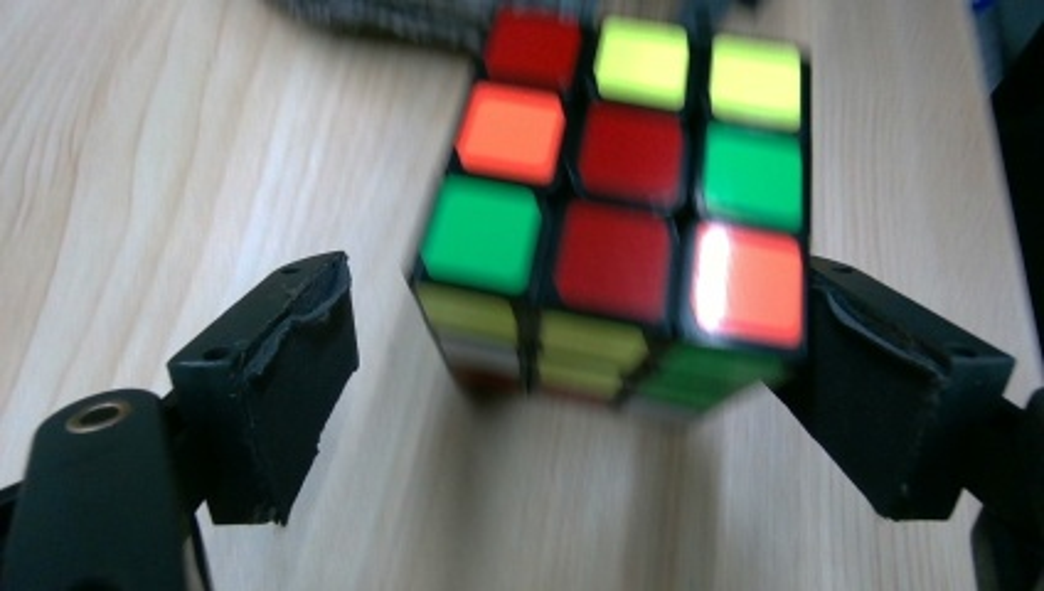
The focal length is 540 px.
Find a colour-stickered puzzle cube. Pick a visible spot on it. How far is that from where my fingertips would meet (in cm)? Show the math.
Where the fingertips would meet: pixel (569, 305), depth ≈ 11.2 cm
Colour-stickered puzzle cube: pixel (611, 277), depth ≈ 7.3 cm
Ahead = object depth - fingertip depth = 7.3 - 11.2 = -3.9 cm
Right of the fingertips ≈ 0.2 cm
Down from the fingertips ≈ -0.5 cm
Straight-line distance = √(ahead² + right² + down²) = √((-3.9)² + 0.2² + (-0.5)²) = 3.9 cm
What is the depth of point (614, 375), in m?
0.094
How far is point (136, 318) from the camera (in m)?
0.133
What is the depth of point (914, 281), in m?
0.136
